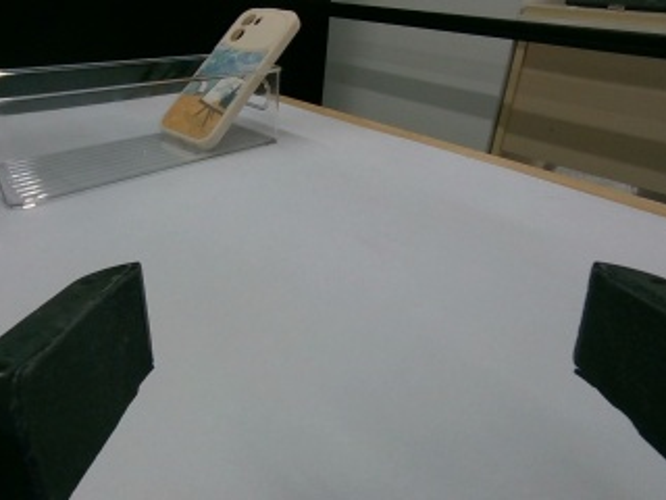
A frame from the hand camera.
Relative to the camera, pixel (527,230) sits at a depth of 33.4cm.
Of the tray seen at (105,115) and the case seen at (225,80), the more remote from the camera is the case.
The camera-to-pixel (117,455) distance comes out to 15.8cm.
